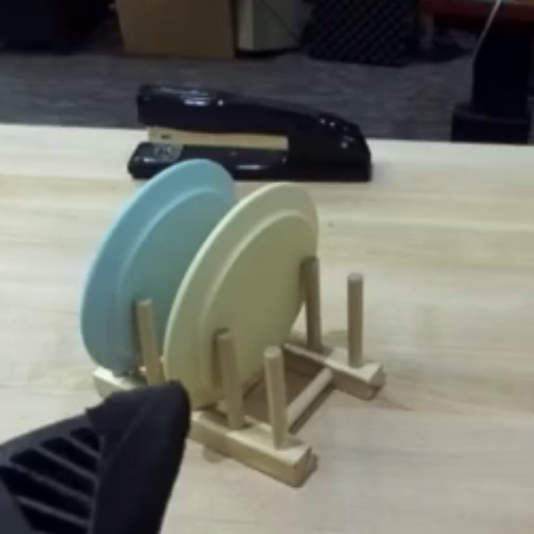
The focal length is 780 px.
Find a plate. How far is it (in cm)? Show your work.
Position in the image: (183, 202)
Edge pixels: (93, 359), (202, 160)
Apparent size = √((202 - 93)² + (359 - 160)²) = 227 px
Actual size ≈ 10.5 cm
Distance from the camera = focal length · actual size / apparent size = 780 · 10.5 / 227 = 36.1 cm
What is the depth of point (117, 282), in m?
0.341
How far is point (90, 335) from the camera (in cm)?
35.0
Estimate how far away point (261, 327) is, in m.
0.371
